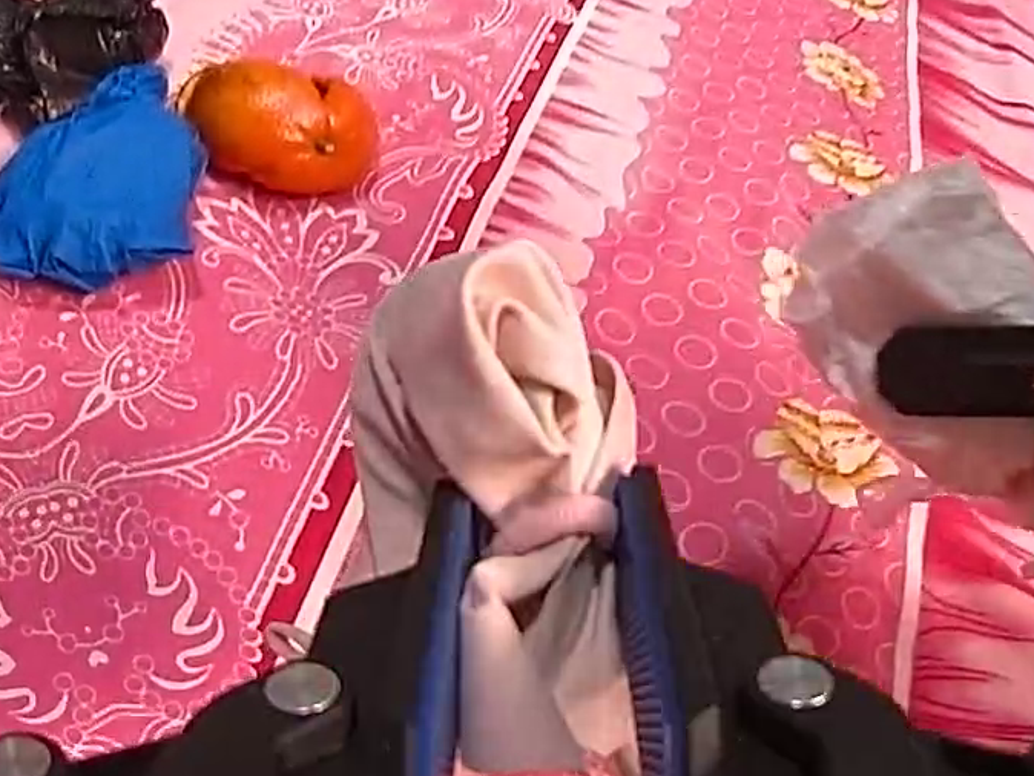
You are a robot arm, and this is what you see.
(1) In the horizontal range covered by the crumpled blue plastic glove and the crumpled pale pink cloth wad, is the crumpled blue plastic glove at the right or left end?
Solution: left
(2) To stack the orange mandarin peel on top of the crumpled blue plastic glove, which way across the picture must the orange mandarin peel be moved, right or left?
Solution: left
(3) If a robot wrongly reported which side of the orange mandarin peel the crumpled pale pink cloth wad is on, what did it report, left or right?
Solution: left
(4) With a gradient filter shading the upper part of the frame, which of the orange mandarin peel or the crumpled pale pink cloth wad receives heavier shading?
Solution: the orange mandarin peel
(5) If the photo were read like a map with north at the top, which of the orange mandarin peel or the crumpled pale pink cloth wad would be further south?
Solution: the crumpled pale pink cloth wad
